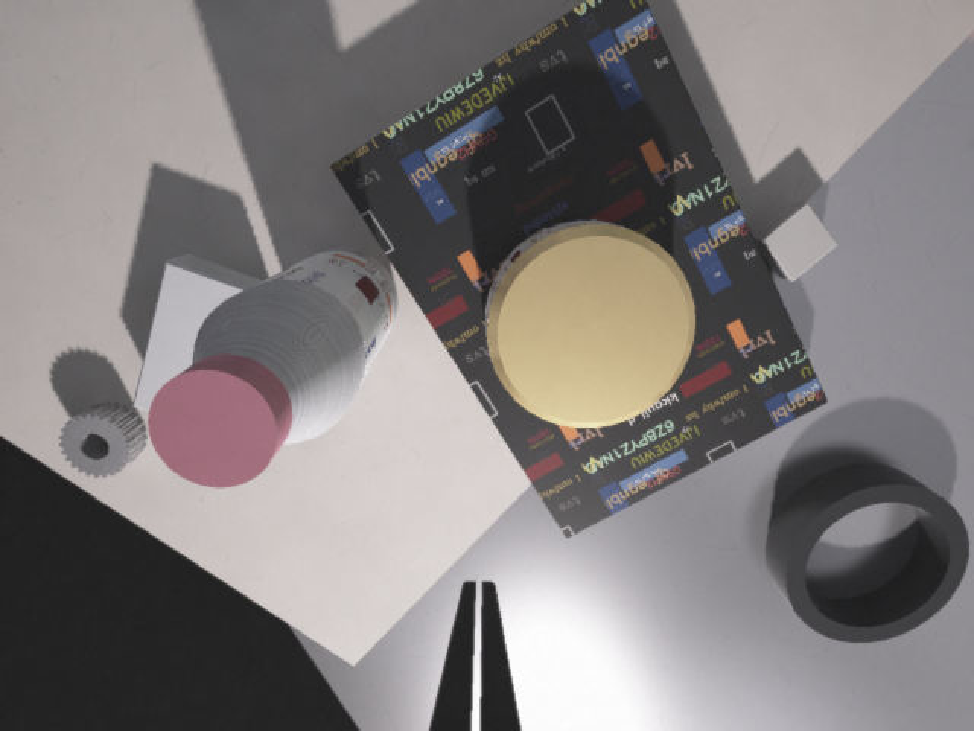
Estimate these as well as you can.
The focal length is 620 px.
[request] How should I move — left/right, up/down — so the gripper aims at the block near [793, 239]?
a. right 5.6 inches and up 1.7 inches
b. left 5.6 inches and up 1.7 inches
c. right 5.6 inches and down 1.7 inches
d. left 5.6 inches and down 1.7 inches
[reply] a
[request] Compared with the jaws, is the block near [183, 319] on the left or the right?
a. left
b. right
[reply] a
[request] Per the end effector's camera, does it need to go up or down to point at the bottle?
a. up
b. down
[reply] a
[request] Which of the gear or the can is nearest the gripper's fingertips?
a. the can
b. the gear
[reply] a
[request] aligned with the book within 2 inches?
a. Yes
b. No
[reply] b
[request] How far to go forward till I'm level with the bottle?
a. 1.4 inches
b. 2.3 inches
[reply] b
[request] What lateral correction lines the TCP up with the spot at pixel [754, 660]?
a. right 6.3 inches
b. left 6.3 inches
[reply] a
